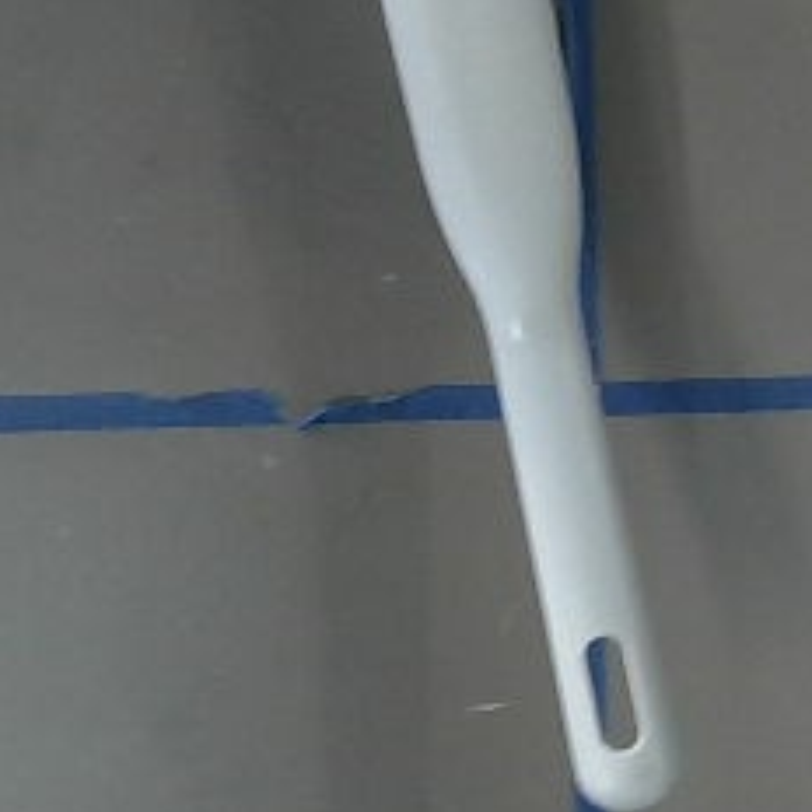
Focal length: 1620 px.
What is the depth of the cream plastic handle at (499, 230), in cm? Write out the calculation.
True size ~ 3.2 cm
Endpoints: (448, 241), (578, 214)
Size in pixels = sqrt((578 - 448)**2 + (241 - 214)**2) = 133 px
Depth = focal length * true size / size in pixels = 1620 * 3.2 / 133 = 39.0 cm
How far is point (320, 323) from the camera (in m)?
0.44
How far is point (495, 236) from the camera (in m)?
0.39
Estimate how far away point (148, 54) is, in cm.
42.3
